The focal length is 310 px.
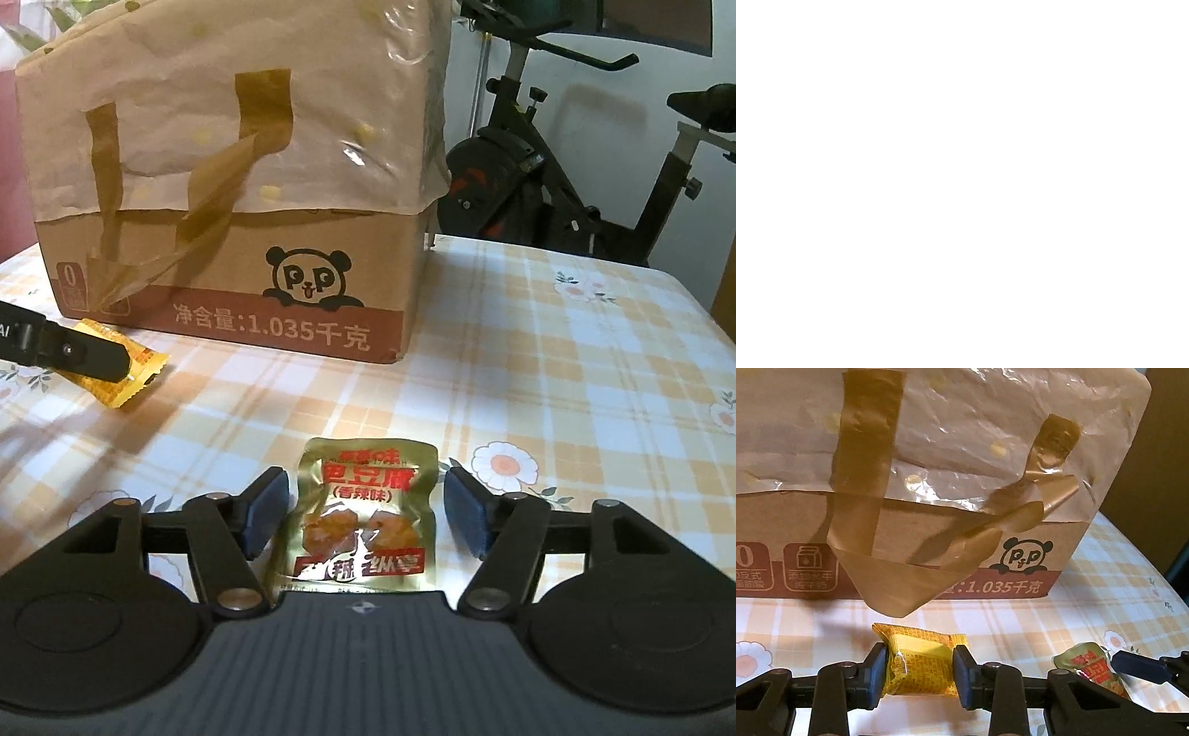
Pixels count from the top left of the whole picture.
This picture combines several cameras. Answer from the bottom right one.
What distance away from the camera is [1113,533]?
50.4cm

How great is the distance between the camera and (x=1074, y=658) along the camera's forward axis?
0.239 metres

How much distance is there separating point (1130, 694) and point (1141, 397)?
239 mm

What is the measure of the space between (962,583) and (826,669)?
0.159 meters

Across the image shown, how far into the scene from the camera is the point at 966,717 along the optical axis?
0.173 meters

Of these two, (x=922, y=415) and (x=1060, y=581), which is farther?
(x=1060, y=581)

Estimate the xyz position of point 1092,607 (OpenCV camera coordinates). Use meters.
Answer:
(0.140, 0.056, 0.306)

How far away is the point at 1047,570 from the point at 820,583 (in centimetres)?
18.6

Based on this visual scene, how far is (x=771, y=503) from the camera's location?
0.488 ft

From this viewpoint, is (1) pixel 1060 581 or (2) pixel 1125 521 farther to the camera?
(2) pixel 1125 521

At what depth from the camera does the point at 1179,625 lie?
1.109 feet

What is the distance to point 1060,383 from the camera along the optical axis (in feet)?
0.509

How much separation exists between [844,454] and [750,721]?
5.19 inches

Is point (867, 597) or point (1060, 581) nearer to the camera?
point (867, 597)

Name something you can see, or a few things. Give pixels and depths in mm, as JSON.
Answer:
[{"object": "cardboard box", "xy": [760, 529], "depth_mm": 155}, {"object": "tan plastic bag", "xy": [966, 414], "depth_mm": 154}, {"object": "yellow wrapped snack", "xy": [918, 667], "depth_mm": 136}]

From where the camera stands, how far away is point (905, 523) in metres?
0.184

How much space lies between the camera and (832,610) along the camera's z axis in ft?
0.673

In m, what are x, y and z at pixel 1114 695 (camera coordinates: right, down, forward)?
(0.046, 0.040, 0.076)
